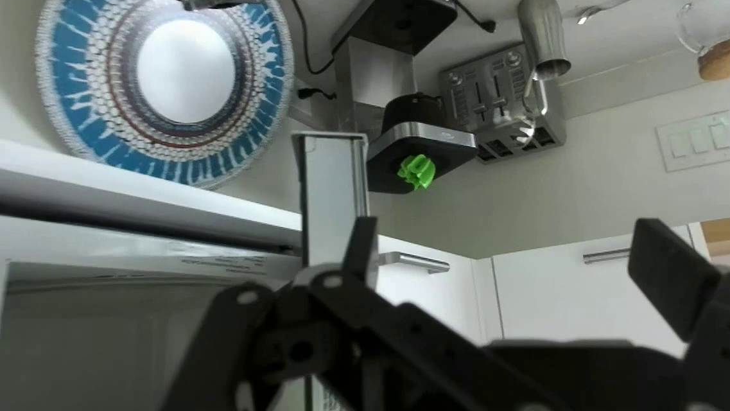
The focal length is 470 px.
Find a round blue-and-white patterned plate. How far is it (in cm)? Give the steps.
Pixel: (167, 79)
Edges: (38, 32), (288, 103)
Apparent size = sqrt((288 - 38)^2 + (103 - 32)^2) = 260 px
True size: about 39.1 cm
Depth = focal length * true size / apparent size = 470 * 39.1 / 260 = 70.7 cm
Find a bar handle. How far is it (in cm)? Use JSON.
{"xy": [392, 257], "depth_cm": 61.2}
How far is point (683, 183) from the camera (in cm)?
111.9
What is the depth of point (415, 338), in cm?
8.9
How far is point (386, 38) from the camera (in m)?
0.985
